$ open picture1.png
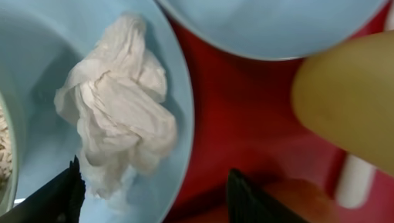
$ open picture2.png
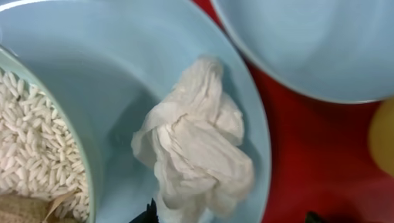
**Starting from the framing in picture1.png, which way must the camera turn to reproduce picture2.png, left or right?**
Left

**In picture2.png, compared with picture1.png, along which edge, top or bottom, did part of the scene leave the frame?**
Bottom

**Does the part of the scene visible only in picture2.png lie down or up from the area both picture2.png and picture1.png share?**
Up

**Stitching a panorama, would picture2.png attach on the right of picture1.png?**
No

